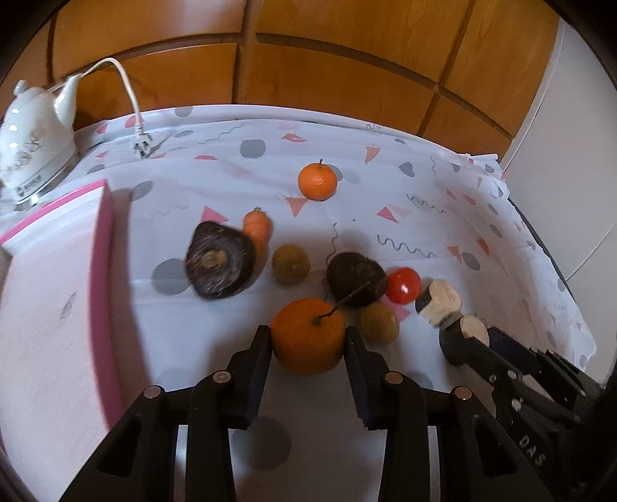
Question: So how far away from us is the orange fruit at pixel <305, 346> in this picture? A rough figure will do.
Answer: ~10 centimetres

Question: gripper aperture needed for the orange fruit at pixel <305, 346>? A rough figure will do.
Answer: ~3 centimetres

